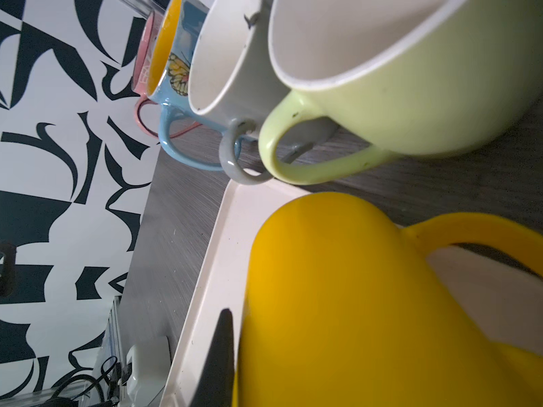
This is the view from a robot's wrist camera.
Q: What is the distance between the surface at (86, 290) and the surface at (79, 99), measured point to point (cm)?
A: 47.7
Q: Where along the depth axis is the surface at (91, 307), counting from the camera (cm)?
A: 64.8
Q: Which one is more distant from the lens: the surface at (86, 290) or the surface at (71, 138)?
A: surface at (86, 290)
Q: what's the real distance the surface at (44, 209) to the surface at (71, 138)
Measure in cm.
A: 17.2
Q: What distance separates the surface at (79, 99) from the camera (cm)?
A: 50.4
